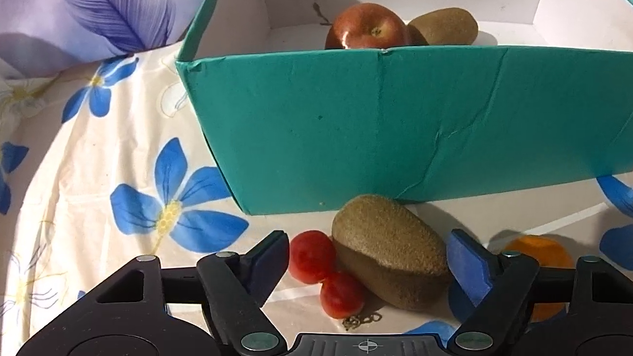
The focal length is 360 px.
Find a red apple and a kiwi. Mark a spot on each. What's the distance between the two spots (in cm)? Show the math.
Red apple: pixel (364, 25), depth ≈ 23.9 cm
Kiwi: pixel (383, 243), depth ≈ 15.6 cm
Difference in the image plane ≈ 12.5 cm
Depth difference = 23.9 - 15.6 = 8.3 cm
Distance = sqrt(difference in the image plane^2 + depth difference^2) = sqrt(12.5^2 + 8.3^2) = 15.0 cm
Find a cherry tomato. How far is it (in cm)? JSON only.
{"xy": [312, 251], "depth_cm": 16.7}
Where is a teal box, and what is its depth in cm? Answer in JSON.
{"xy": [574, 74], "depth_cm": 14.0}
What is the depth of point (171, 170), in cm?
22.2
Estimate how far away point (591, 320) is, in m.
0.06
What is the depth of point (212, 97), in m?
0.13
